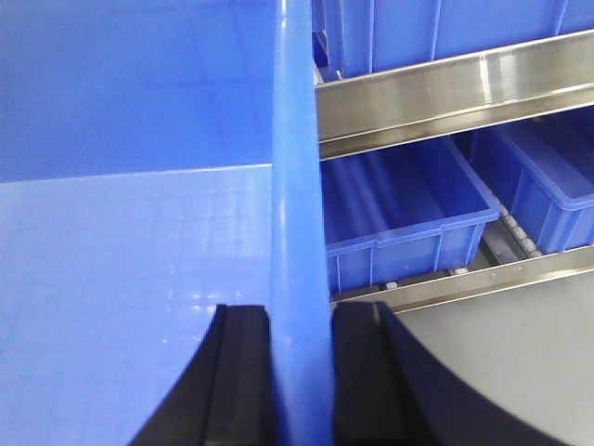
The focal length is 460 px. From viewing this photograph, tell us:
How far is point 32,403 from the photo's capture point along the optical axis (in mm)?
263

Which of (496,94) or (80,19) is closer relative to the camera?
(80,19)

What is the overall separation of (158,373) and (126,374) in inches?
0.73

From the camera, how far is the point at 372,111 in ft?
1.68

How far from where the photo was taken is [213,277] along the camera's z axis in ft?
0.97

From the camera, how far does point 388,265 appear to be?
92.1 centimetres

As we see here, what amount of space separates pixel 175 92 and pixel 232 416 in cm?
25.4

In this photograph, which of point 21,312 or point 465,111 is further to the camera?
point 465,111

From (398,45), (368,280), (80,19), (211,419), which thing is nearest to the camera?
(211,419)

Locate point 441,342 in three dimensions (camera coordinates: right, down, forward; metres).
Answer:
(0.332, 0.308, 1.044)

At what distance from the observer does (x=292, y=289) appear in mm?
109

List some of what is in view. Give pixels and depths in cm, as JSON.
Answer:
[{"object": "steel crossbar", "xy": [446, 88], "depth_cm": 50.7}]

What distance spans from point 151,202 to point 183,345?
10.8 cm

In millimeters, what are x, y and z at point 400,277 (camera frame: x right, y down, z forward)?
(223, 149, 967)

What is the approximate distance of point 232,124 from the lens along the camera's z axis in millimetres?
311

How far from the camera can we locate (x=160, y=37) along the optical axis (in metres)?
0.26

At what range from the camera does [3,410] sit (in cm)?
22.8

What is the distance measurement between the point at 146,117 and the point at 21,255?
5.15 inches
